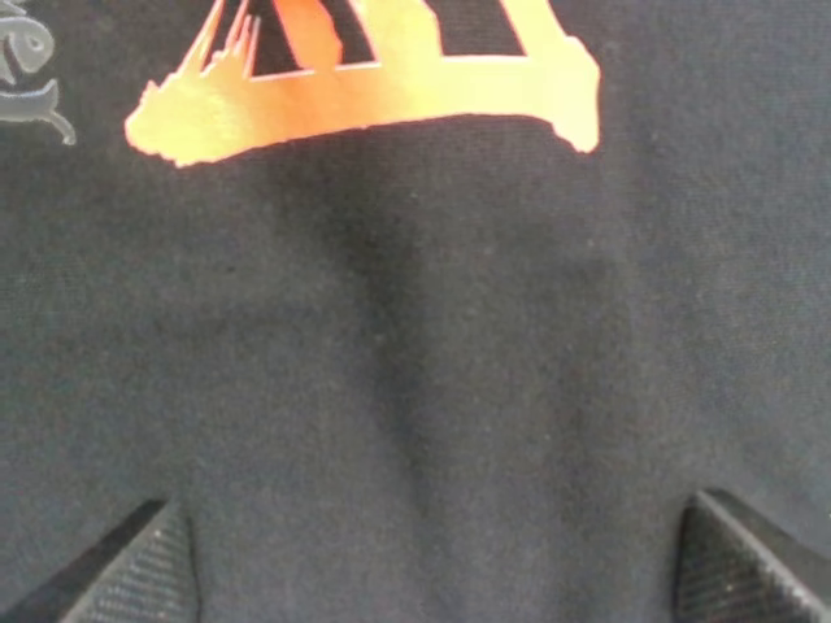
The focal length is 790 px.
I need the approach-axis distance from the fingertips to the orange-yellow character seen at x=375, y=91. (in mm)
Looks like 32 mm.

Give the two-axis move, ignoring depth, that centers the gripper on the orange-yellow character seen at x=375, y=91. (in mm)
Move the gripper 8 mm left and 58 mm up.

